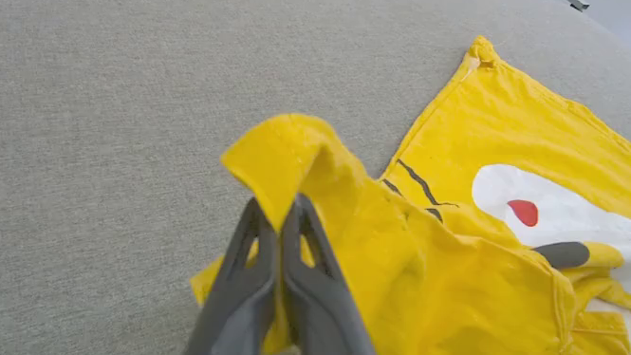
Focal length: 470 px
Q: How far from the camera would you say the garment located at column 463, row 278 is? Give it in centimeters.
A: approximately 20.9cm
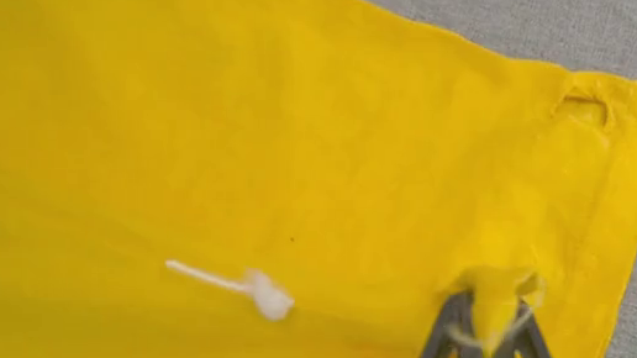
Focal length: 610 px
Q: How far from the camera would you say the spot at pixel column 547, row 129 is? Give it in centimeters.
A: approximately 20.1cm
